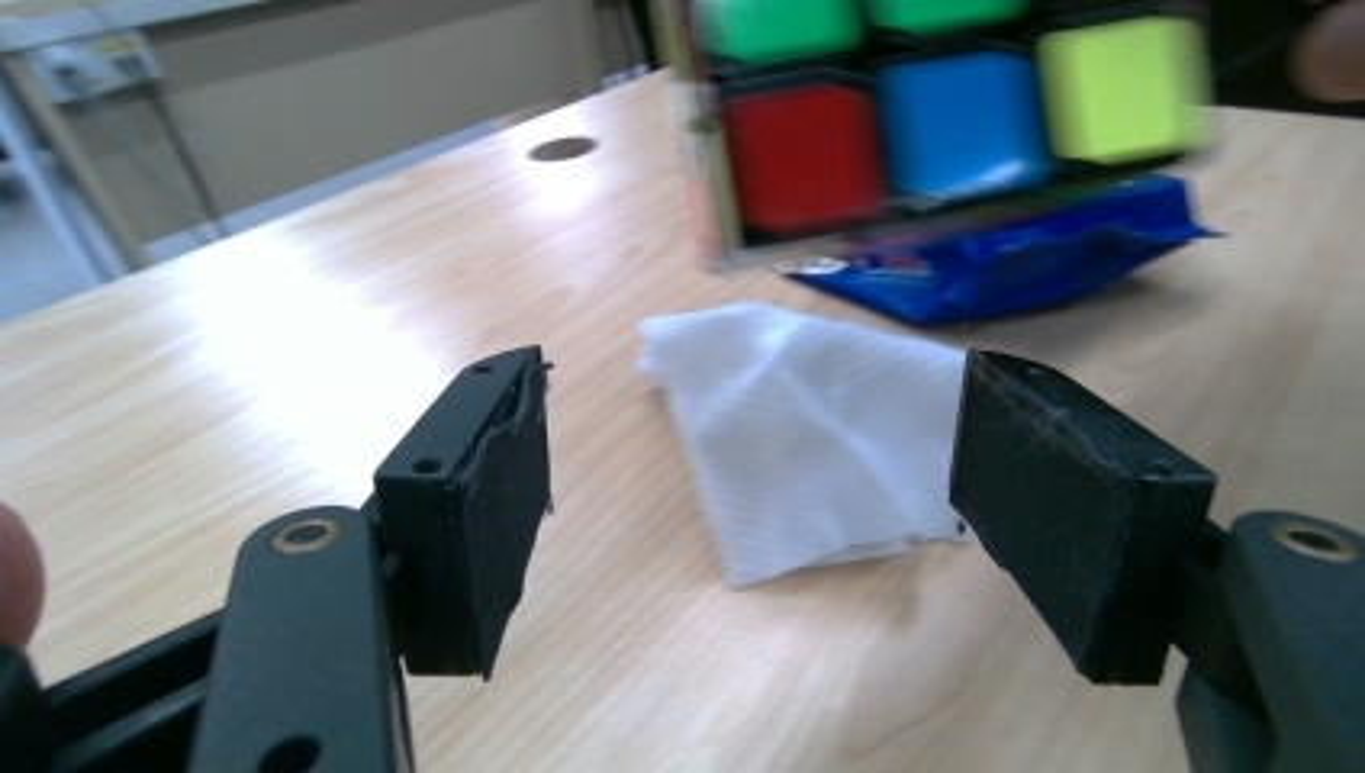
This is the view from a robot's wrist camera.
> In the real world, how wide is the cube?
Maybe 2.3 cm.
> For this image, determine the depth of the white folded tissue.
Around 23.8 cm.
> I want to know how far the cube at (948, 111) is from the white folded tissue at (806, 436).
Around 14.6 cm, point to point.
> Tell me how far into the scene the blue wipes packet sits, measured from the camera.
The blue wipes packet sits about 25.5 cm away.
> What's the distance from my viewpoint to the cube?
It's about 10.4 cm away.
